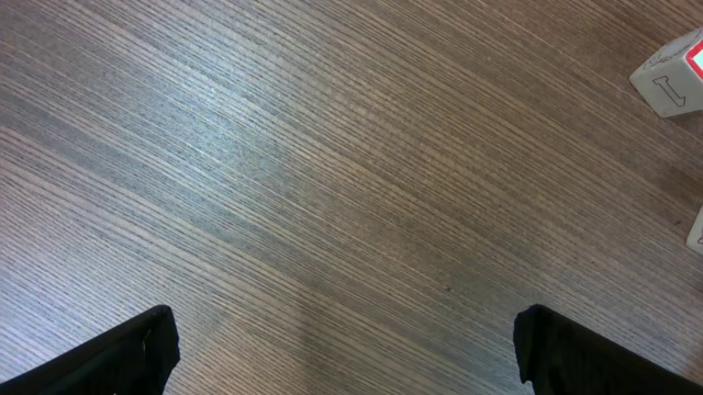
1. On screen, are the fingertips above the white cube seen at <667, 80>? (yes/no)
No.
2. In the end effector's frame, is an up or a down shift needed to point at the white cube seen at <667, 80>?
Up.
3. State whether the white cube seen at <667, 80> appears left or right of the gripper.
Right!
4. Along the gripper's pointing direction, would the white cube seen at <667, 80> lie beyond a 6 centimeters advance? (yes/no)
Yes.
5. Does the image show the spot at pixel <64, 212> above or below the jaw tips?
Above.
